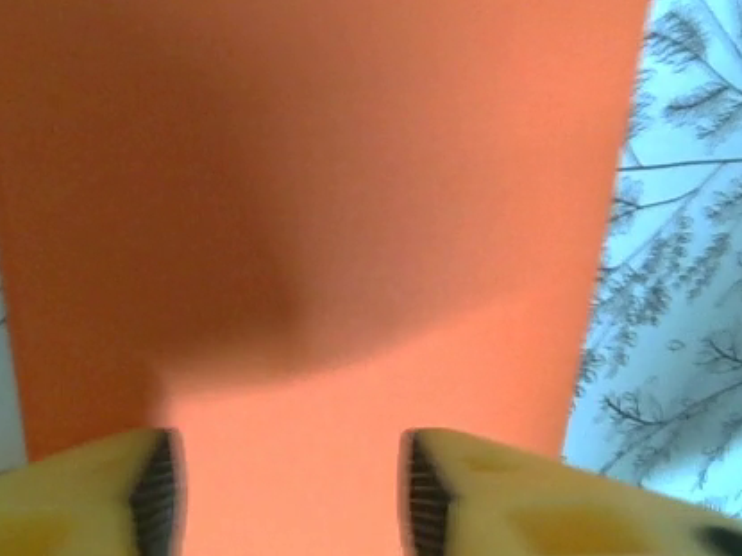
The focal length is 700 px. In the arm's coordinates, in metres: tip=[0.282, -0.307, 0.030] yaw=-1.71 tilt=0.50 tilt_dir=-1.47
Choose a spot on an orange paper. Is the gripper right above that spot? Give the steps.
Orange paper: pixel (304, 29)
Going straight down, the gripper lands at: (257, 419)
Gap right in the image: about 0.006 m
Gap up in the image: about 0.055 m
Image right, in the arm's axes = (cos(yaw), sin(yaw)) = (cos(-1.71), sin(-1.71)) = (-0.139, -0.990)
Image up, in the arm's axes = (-sin(yaw), cos(yaw)) = (0.990, -0.139)
Move = gap right * image right + gap up * image up = 0.006 * (-0.139, -0.990) + 0.055 * (0.990, -0.139) = (0.054, -0.014) m
Goal = tip + move = (0.282, -0.307) + (0.054, -0.014) = (0.336, -0.321) m
Distance to move = sqrt(0.054^2 + (-0.014)^2) = 0.056 m
Lined up (within 0.02 m)? 0.056 >= 0.02, so no
